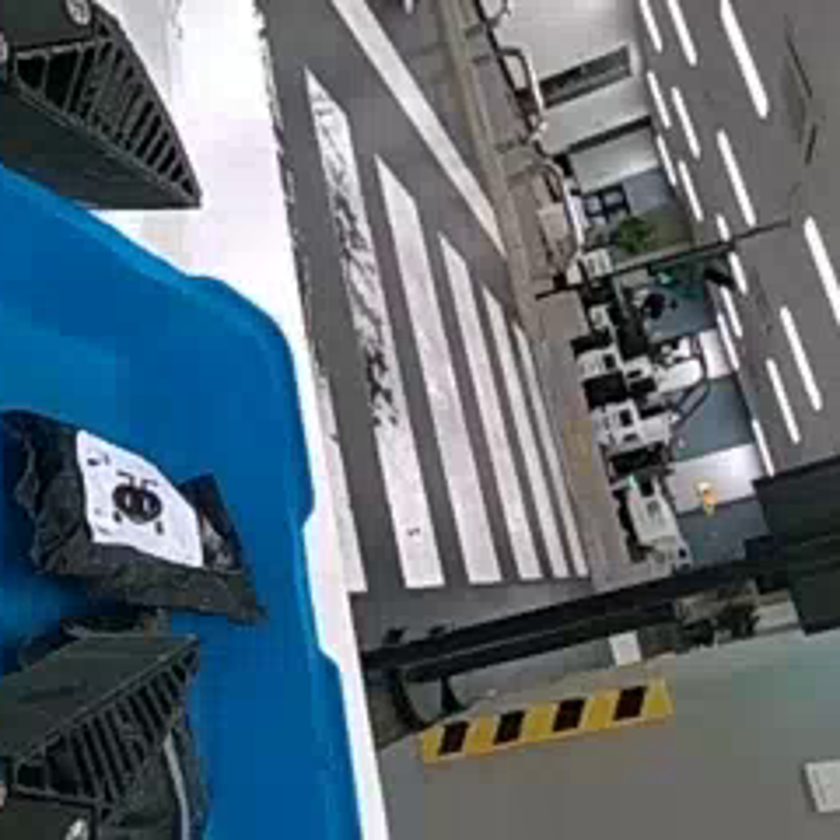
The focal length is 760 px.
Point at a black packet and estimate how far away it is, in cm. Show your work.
Position in the image: (138, 533)
Opposite edges: (99, 597), (149, 463)
Size in the image = √((149 - 99)² + (597 - 463)²) = 143 px
Real size ≈ 6.7 cm
Distance = focal length · real size / size in the image = 760 · 6.7 / 143 = 35.6 cm
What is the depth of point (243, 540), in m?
0.42
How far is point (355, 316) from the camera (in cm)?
296.9
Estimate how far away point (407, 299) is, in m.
3.73
